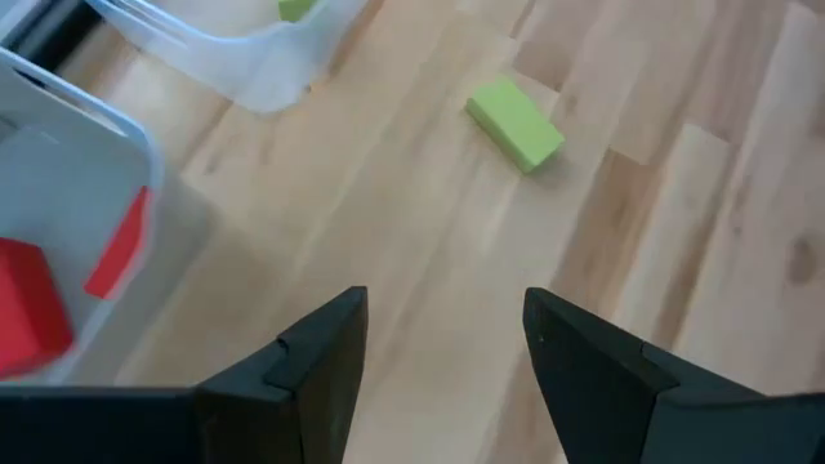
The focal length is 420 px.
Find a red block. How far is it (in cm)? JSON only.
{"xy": [35, 329], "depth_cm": 19.2}
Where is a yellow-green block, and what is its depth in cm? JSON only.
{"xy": [503, 108], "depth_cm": 25.6}
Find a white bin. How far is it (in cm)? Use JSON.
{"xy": [259, 66], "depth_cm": 20.6}
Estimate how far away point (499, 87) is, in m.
0.26
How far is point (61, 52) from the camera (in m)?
0.24
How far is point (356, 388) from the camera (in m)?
0.09
